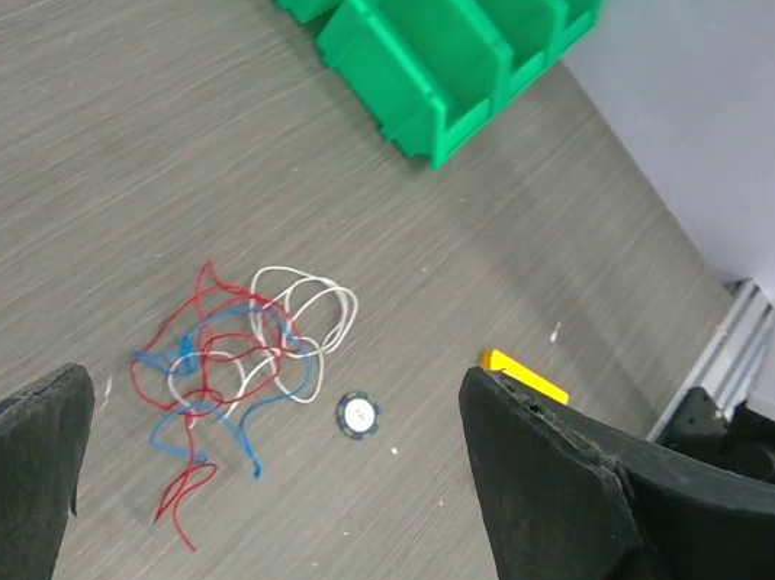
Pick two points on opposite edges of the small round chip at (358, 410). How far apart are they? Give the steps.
Physical span ≈ 3.8 cm
Edge pixels: (358, 392), (358, 438)
Apparent span = 438 − 392 = 46 px
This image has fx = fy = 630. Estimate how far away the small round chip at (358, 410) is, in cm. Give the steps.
Distance = focal length × physical span / apparent span = 630 × 3.8 / 46 = 52.0 cm
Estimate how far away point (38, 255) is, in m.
0.46
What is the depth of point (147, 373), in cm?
46.6
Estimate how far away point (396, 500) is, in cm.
52.1
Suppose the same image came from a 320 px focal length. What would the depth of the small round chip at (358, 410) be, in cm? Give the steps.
Distance = focal length × physical span / apparent span = 320 × 3.8 / 46 = 26.4 cm
